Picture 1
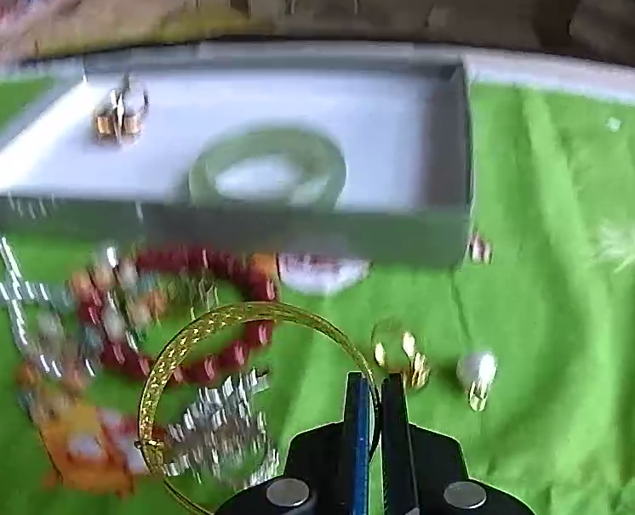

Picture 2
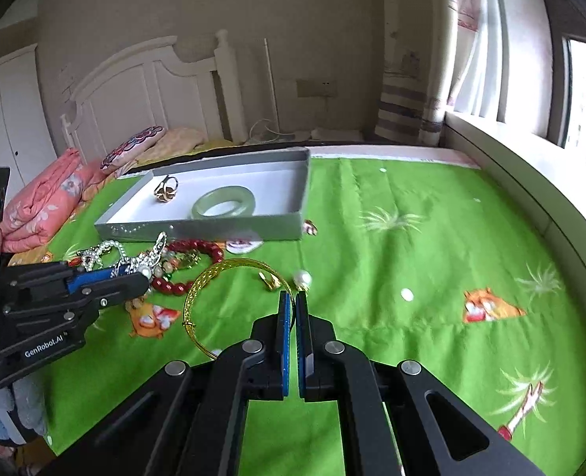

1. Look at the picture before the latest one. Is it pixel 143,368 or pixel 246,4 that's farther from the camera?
That's pixel 246,4.
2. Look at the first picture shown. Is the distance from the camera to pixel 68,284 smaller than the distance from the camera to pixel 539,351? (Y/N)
N.
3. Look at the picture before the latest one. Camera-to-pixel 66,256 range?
Looks like 0.240 m.
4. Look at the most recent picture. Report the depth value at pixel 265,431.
Maybe 0.106 m.
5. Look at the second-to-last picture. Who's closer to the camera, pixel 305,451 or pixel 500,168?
Pixel 305,451, by the look of it.
